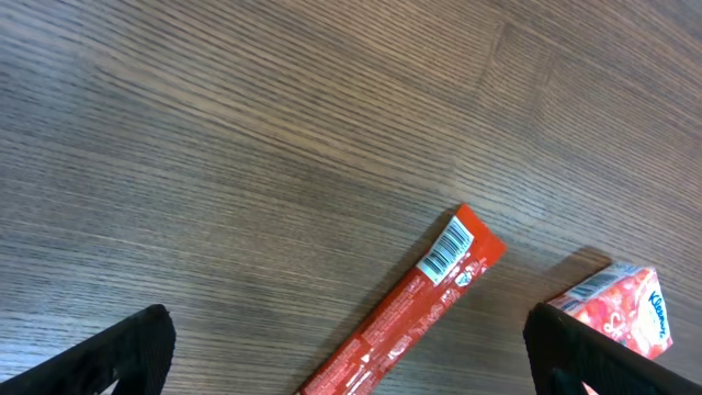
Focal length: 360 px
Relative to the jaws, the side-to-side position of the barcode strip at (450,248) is 50 millimeters right.
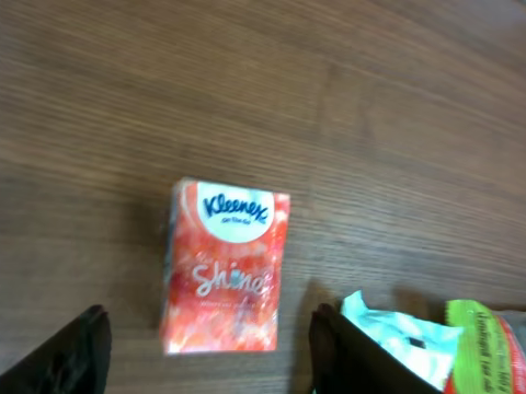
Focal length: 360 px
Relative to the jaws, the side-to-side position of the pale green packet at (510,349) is 174 millimeters right.
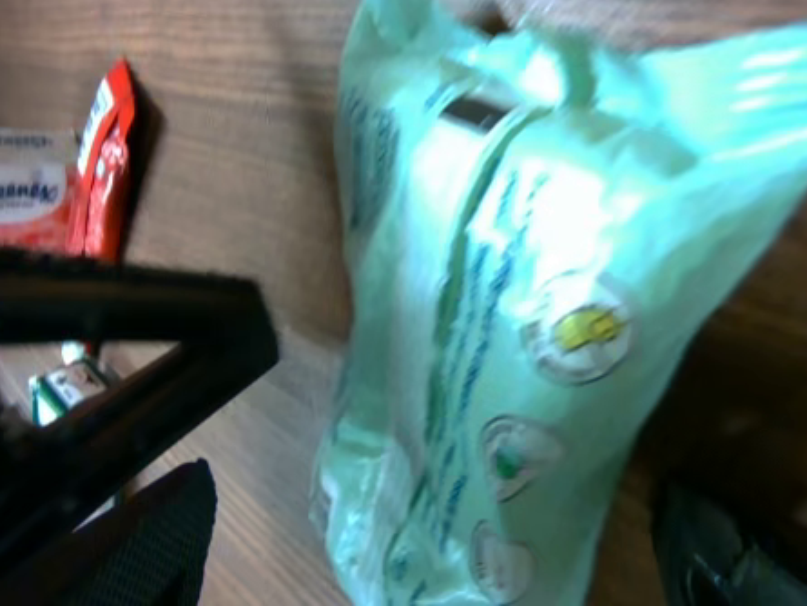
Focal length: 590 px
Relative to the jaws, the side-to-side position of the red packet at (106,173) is 114 millimeters left.
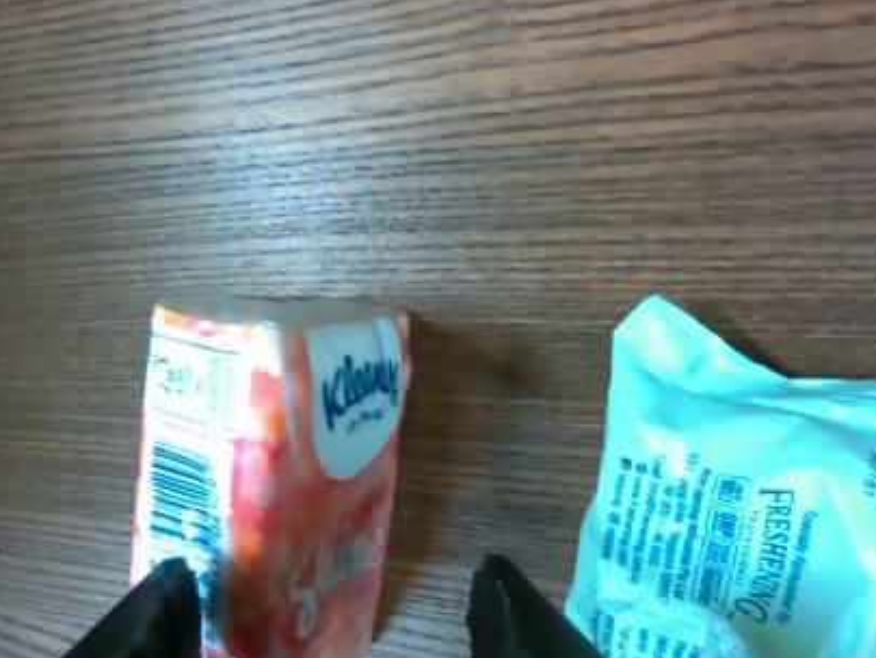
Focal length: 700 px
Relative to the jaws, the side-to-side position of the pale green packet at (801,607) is 61 millimeters right.
